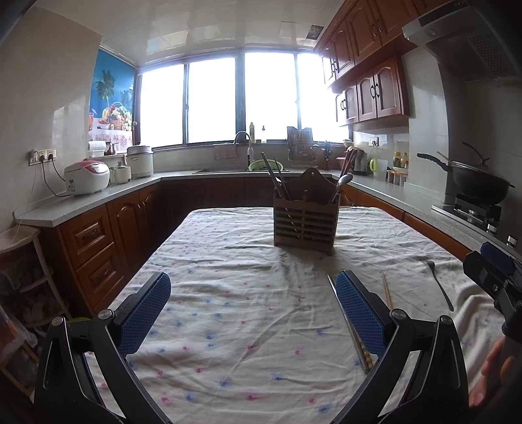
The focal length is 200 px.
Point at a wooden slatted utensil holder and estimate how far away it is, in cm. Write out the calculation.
Pixel: (305, 224)
Edges: (300, 247), (310, 168)
Size in the image = √((310 - 300)² + (247 - 168)²) = 80 px
Real size ≈ 18.9 cm
Depth = focal length × real size / size in the image = 200 × 18.9 / 80 = 47.2 cm
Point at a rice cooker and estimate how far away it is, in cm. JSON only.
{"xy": [138, 155], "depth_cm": 153.9}
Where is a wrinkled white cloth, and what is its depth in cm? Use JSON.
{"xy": [249, 340], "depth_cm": 21.7}
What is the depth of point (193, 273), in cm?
36.6
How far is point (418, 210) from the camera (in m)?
0.557
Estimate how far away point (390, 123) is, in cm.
116.2
